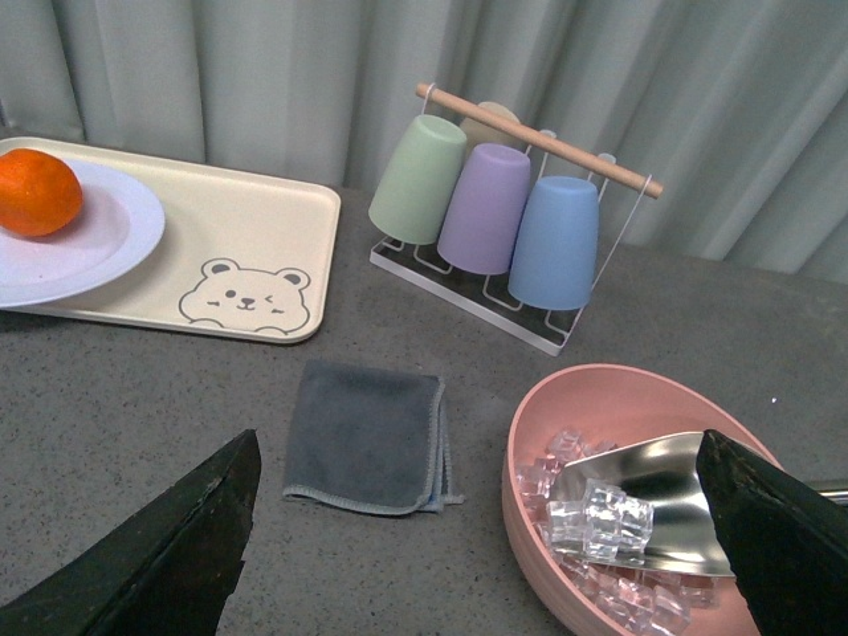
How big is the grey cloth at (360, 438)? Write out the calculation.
True size ≈ 12.3 cm
Endpoints: (291, 429), (448, 451)
Size in the image = sqrt((448 - 291)^2 + (451 - 429)^2) = 159 px
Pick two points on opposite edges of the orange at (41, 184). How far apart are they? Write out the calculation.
True size ≈ 7.5 cm
Endpoints: (41, 153), (41, 235)
Size in the image = 235 - 153 = 82 px
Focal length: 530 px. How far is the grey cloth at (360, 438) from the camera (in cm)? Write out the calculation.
Depth = focal length * true size / size in the image = 530 * 12.3 / 159 = 41.0 cm
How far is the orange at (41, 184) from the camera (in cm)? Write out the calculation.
Depth = focal length * true size / size in the image = 530 * 7.5 / 82 = 48.5 cm
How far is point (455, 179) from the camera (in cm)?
49.7
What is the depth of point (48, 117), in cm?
63.6
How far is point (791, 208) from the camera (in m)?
0.730
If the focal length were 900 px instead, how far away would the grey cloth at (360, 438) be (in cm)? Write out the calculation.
Depth = focal length * true size / size in the image = 900 * 12.3 / 159 = 69.6 cm
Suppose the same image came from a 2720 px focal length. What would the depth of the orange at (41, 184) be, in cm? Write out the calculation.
Depth = focal length * true size / size in the image = 2720 * 7.5 / 82 = 248.8 cm
